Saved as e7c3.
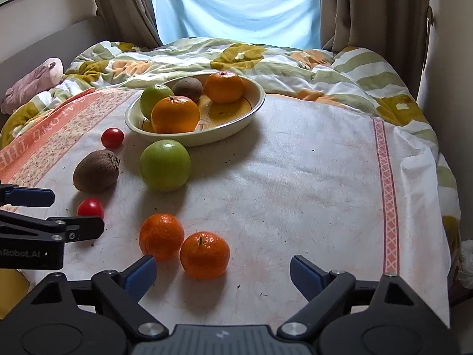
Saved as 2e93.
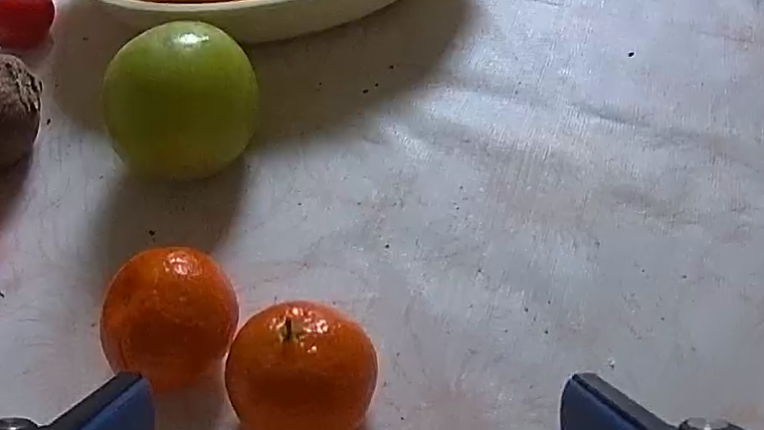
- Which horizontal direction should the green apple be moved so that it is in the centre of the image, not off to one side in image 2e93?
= right
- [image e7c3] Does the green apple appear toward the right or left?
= left
